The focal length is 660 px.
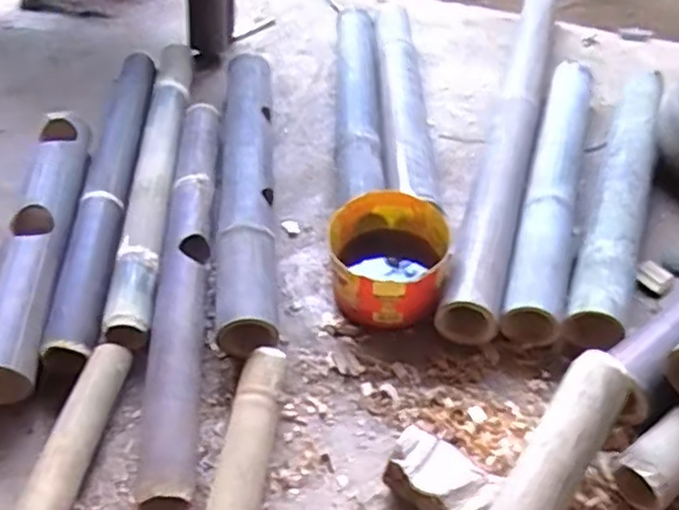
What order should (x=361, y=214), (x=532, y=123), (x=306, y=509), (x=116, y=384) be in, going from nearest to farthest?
1. (x=306, y=509)
2. (x=116, y=384)
3. (x=361, y=214)
4. (x=532, y=123)

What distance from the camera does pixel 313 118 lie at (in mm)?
1061

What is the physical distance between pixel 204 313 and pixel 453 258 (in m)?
0.314

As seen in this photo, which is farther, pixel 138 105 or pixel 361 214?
pixel 138 105

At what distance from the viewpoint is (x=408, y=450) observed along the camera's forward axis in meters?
0.637

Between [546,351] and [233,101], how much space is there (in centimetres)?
57.8

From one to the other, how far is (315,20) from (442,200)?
49.3 centimetres

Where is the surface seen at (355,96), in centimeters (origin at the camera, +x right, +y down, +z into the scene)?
(2.4, -23.7, 98.5)

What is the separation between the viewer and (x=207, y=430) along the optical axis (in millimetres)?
727

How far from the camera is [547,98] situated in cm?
101.8

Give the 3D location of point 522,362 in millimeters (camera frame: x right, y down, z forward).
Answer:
(212, 124, 751)

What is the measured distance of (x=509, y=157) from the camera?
0.922 m

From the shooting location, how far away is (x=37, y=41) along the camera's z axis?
1.465 m

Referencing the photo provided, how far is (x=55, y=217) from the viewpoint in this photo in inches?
36.47

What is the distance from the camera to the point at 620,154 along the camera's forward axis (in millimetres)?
899

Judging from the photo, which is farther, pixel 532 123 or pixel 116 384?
pixel 532 123

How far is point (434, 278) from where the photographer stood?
2.472 feet

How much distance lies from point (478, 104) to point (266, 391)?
616 mm

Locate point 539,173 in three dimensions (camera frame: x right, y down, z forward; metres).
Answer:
(0.274, -0.111, 0.887)

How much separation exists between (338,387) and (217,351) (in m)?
0.156

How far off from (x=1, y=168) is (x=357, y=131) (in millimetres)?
563

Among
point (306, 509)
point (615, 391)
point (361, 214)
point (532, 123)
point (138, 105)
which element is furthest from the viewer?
point (138, 105)

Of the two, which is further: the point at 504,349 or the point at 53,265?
the point at 53,265
